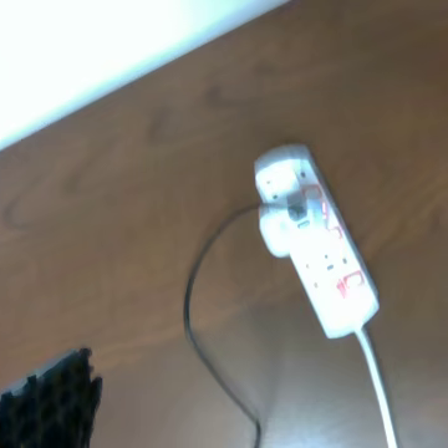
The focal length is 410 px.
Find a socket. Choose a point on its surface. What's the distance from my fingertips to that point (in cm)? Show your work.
Where the fingertips would meet: pixel (275, 370), depth ≈ 9.5 cm
Socket: pixel (303, 229), depth ≈ 42.0 cm
Ahead = object depth - fingertip depth = 42.0 - 9.5 = 32.5 cm
Right of the fingertips ≈ 2.8 cm
Down from the fingertips ≈ -2.7 cm
Total distance = √(ahead² + right² + down²) = √(32.5² + 2.8² + (-2.7)²) = 32.7 cm
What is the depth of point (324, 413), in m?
0.442
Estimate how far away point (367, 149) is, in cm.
48.1
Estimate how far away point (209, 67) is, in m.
0.538
